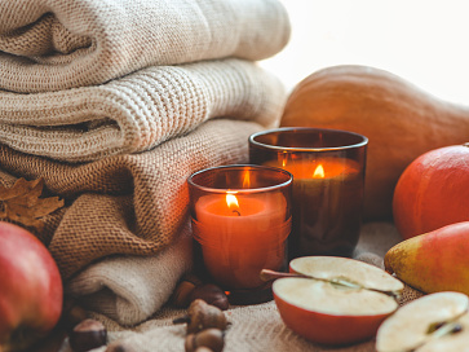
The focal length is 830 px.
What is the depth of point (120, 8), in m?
0.51
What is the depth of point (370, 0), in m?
0.88
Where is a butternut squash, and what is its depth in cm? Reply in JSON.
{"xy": [407, 124], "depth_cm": 66.7}
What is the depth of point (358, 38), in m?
0.89
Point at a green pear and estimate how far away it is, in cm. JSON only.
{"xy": [465, 262], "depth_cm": 50.2}
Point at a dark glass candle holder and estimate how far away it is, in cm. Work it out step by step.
Pixel: (240, 227)
Edges: (237, 166), (246, 303)
Apparent span = sqrt((246 - 237)^2 + (303 - 166)^2) = 137 px
True span: about 8.7 cm
Distance from the camera = focal length * true span / apparent span = 830 * 8.7 / 137 = 52.7 cm
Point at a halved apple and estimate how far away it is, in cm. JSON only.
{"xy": [451, 342], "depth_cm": 43.1}
